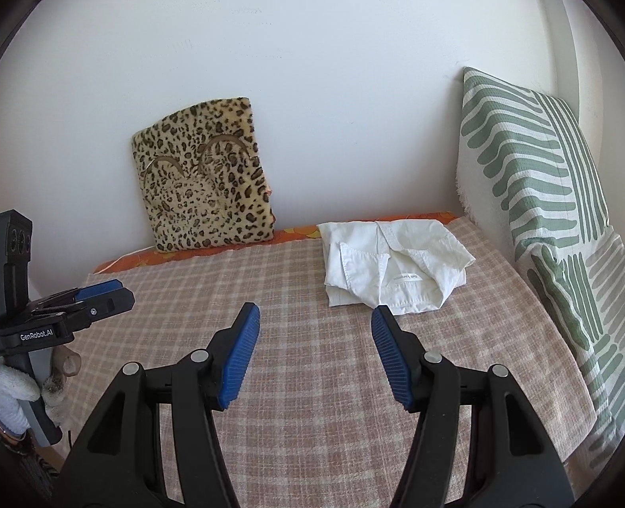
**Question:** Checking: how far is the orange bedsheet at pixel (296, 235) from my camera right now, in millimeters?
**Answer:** 561 millimeters

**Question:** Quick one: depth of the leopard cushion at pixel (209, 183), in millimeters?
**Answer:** 535 millimeters

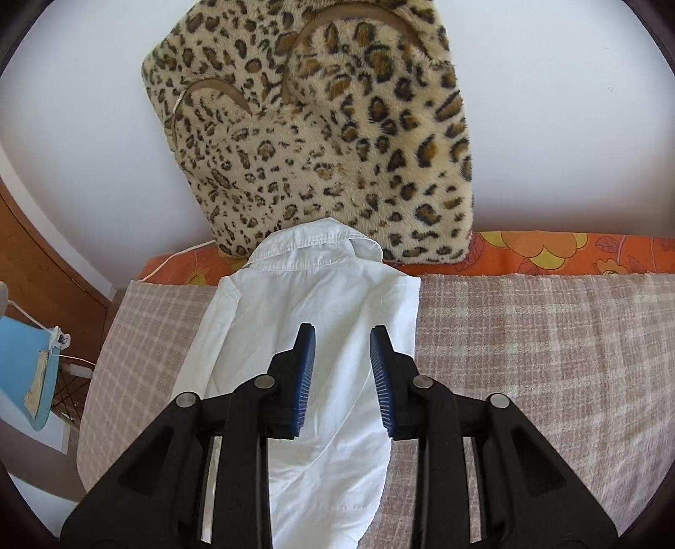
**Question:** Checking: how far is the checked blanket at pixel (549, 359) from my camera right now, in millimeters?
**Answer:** 170 millimeters

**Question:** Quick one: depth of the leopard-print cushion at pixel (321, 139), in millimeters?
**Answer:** 239 millimeters

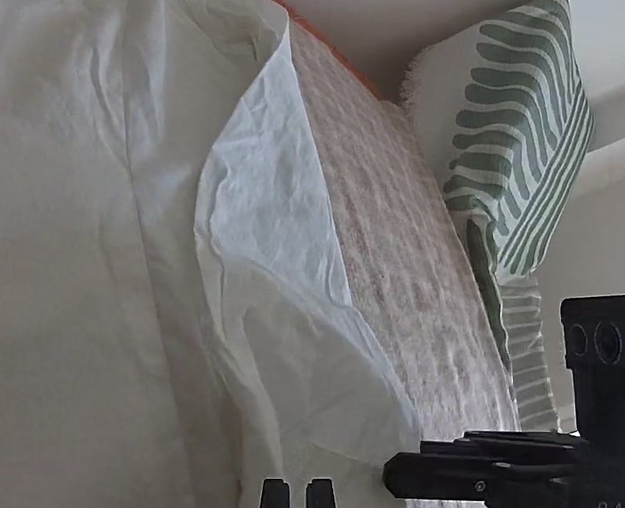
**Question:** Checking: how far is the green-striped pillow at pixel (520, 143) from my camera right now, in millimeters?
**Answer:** 734 millimeters

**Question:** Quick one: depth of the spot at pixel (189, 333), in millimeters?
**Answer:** 168 millimeters

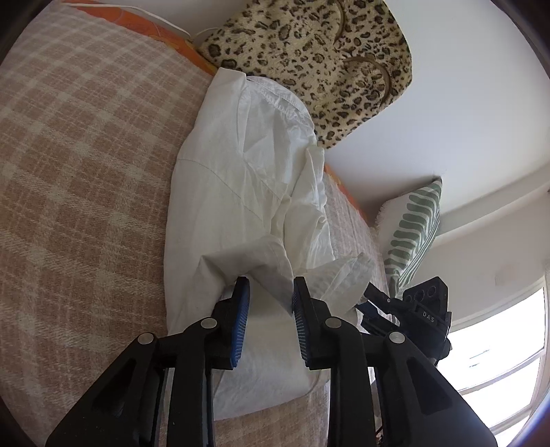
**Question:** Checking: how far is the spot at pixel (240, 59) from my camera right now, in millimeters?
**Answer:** 263 millimeters

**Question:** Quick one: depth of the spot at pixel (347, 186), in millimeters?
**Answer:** 711 millimeters

